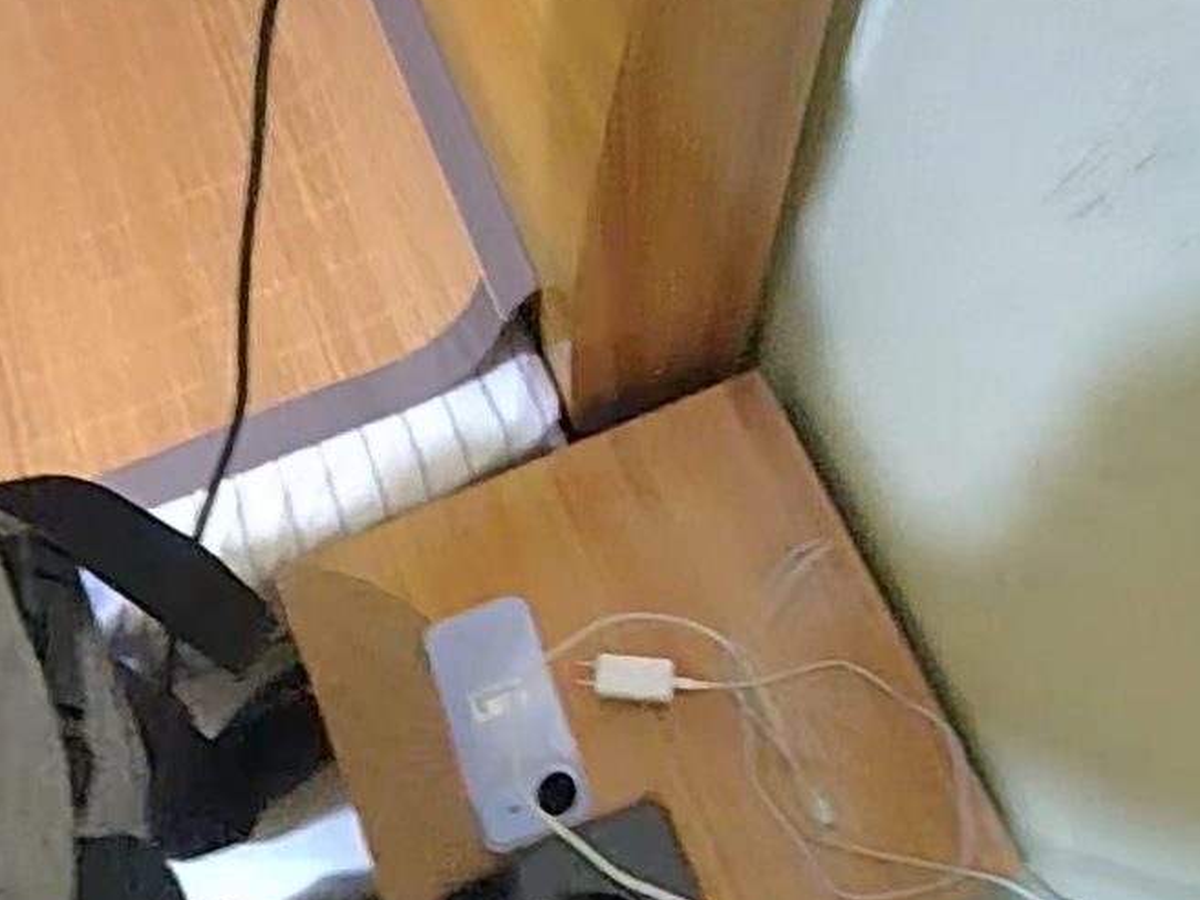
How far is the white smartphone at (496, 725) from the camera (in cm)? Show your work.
Opposite edges: (469, 610), (544, 836)
True size across the line of sight ≈ 16.7 cm
Size in the image = sqrt((544 - 469)^2 + (836 - 610)^2) = 238 px
Focal length ≈ 1090 px
Distance = focal length * true size / size in the image = 1090 * 16.7 / 238 = 76.5 cm
